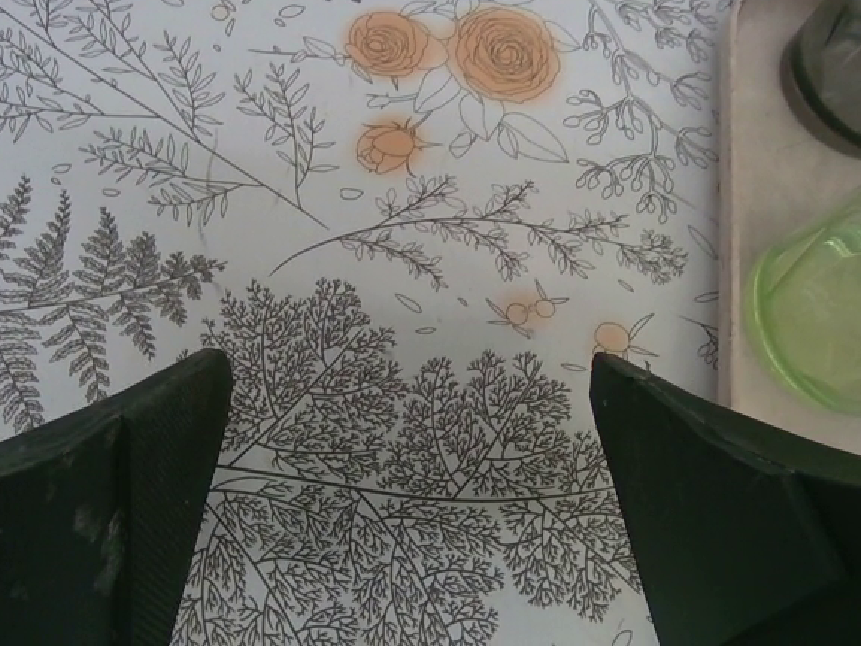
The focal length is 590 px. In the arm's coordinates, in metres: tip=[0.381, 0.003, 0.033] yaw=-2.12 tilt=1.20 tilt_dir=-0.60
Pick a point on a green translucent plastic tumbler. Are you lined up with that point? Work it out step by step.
Green translucent plastic tumbler: pixel (815, 302)
Going straight down, the gripper lands at: (399, 377)
Gap right in the image ≈ 0.108 m
Gap up in the image ≈ 0.017 m
Image right, in the arm's axes = (cos(yaw), sin(yaw)) = (cos(-2.12), sin(-2.12)) = (-0.522, -0.853)
Image up, in the arm's axes = (-sin(yaw), cos(yaw)) = (0.853, -0.522)
Move = gap right · image right + gap up · image up = 0.108 · (-0.522, -0.853) + 0.017 · (0.853, -0.522) = (-0.042, -0.101) m
Goal = tip + move = (0.381, 0.003) + (-0.042, -0.101) = (0.339, -0.098) m
Distance to move = √((-0.042)² + (-0.101)²) = 0.109 m
Lined up (within 0.02 m)? 0.109 ≥ 0.02, so no
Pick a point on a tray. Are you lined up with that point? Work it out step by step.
Tray: pixel (782, 176)
Going straight down, the gripper lands at: (399, 377)
Gap right in the image ≈ 0.131 m
Gap up in the image ≈ 0.071 m
Image right, in the arm's axes = (cos(yaw), sin(yaw)) = (cos(-2.12), sin(-2.12)) = (-0.522, -0.853)
Image up, in the arm's axes = (-sin(yaw), cos(yaw)) = (0.853, -0.522)
Move = gap right · image right + gap up · image up = 0.131 · (-0.522, -0.853) + 0.071 · (0.853, -0.522) = (-0.008, -0.149) m
Goal = tip + move = (0.381, 0.003) + (-0.008, -0.149) = (0.373, -0.146) m
Distance to move = √((-0.008)² + (-0.149)²) = 0.149 m
Lined up (within 0.02 m)? 0.149 ≥ 0.02, so no
